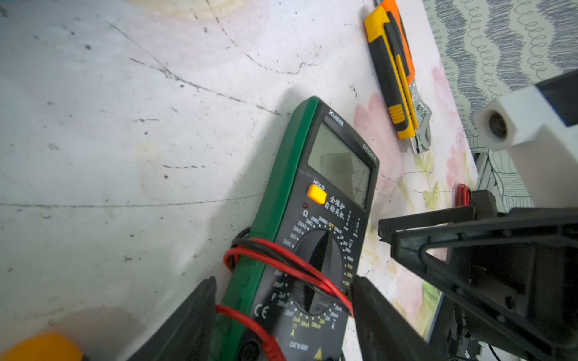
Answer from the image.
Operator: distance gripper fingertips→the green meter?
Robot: 4.2 centimeters
